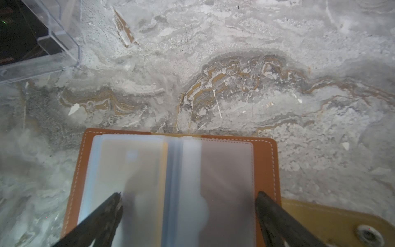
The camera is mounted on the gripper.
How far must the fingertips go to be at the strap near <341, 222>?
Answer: Distance is 4.4 in.
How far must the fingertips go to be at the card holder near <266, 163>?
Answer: Distance is 2.6 in.
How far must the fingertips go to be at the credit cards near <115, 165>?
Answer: Distance is 2.3 in.
